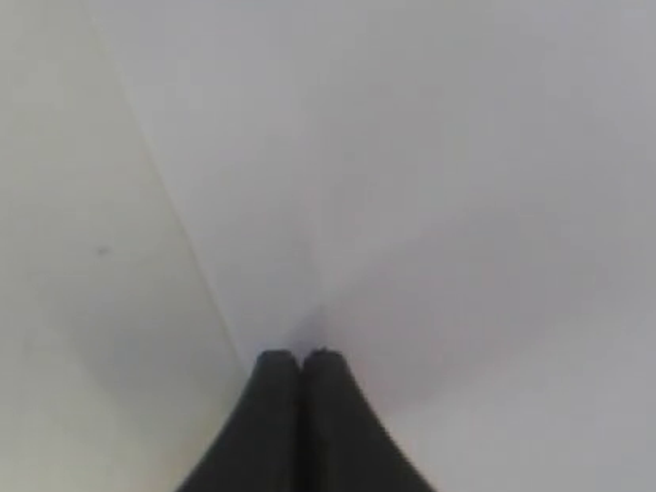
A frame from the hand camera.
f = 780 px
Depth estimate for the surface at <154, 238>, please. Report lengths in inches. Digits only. 4.5
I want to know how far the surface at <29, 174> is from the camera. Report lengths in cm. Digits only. 10.7
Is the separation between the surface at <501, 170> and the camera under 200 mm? yes
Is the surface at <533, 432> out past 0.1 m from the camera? yes
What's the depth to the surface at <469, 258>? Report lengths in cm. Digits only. 13.2
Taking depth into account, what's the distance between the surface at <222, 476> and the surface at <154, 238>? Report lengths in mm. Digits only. 44
